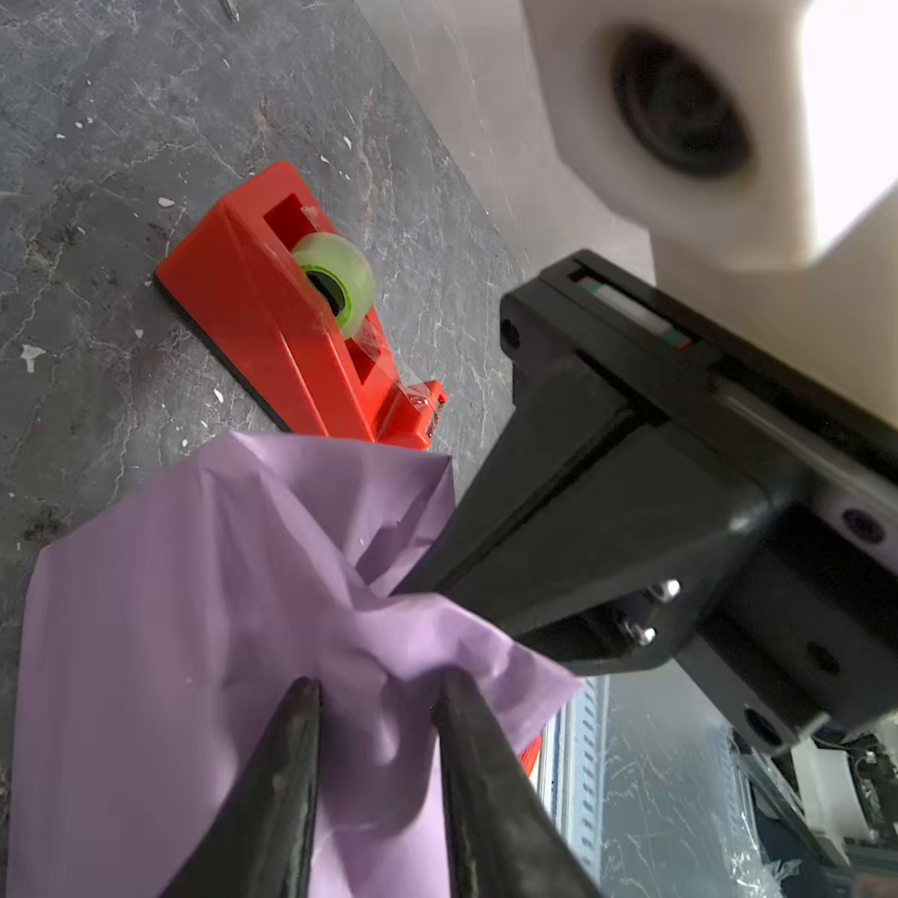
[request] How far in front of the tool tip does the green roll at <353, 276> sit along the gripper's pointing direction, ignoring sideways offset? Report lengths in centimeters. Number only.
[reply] 17.8
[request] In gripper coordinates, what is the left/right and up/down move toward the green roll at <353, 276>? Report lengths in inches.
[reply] 0.4 left, 1.6 up
